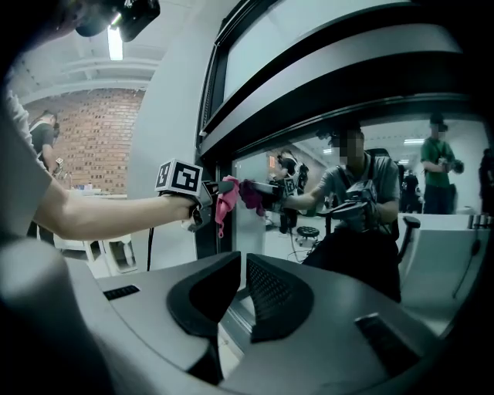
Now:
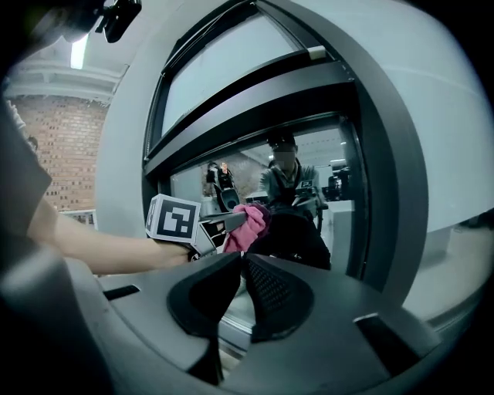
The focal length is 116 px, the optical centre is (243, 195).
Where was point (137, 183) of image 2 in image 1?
hidden
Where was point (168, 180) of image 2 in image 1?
[229, 167]
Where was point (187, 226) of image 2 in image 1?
moved
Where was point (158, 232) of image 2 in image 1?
moved
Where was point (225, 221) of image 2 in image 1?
moved
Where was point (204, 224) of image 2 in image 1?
moved
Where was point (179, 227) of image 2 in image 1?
moved
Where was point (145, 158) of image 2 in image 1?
[201, 133]
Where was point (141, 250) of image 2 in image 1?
moved
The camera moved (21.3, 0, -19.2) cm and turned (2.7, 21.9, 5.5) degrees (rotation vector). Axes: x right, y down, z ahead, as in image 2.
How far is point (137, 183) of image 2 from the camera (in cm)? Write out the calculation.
In image 1: hidden, so can't triangulate
Estimated depth ≈ 53.8 cm
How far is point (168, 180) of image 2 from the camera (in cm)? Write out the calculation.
In image 1: (229, 167)
Lens distortion: too large to triangulate
Estimated depth ≈ 66.2 cm
